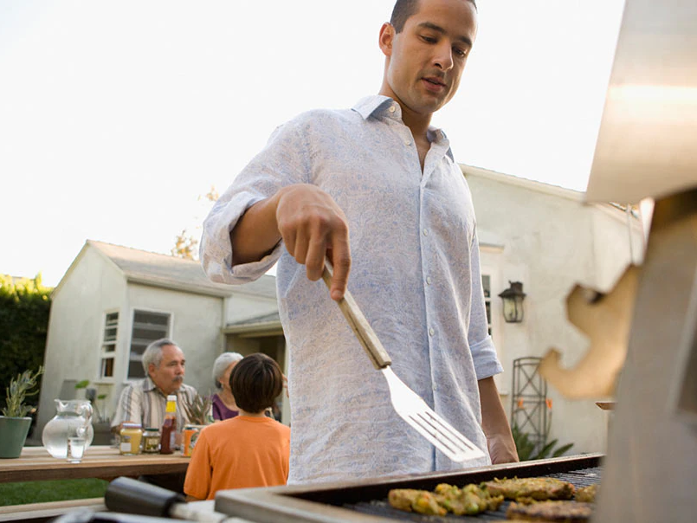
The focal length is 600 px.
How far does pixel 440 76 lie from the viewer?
178 centimetres

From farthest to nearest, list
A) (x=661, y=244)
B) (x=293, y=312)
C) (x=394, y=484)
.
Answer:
(x=293, y=312) → (x=394, y=484) → (x=661, y=244)

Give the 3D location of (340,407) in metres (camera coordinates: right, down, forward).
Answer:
(-0.02, 0.34, 1.42)

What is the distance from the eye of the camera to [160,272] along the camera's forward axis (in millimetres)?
16164

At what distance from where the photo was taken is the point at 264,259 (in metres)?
1.33

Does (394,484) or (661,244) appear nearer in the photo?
(661,244)

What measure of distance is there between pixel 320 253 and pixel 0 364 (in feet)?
62.2

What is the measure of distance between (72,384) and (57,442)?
45.8ft

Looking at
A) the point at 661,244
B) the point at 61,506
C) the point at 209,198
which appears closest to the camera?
the point at 661,244

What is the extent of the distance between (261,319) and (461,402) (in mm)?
13946

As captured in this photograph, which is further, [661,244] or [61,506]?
[61,506]

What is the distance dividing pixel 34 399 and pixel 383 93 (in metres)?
20.1

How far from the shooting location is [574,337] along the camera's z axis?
32.1 ft

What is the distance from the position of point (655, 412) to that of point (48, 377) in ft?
67.9

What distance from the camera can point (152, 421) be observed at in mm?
6509

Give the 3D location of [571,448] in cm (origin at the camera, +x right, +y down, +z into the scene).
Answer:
(357, 299, 961)

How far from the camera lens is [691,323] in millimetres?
553

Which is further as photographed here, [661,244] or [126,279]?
[126,279]

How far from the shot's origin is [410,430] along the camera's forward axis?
4.64ft

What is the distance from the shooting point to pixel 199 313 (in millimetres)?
15778

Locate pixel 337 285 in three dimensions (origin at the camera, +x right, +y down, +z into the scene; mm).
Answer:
(-19, 41, 1031)

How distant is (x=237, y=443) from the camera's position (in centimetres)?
389

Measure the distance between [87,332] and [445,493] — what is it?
17.1 m
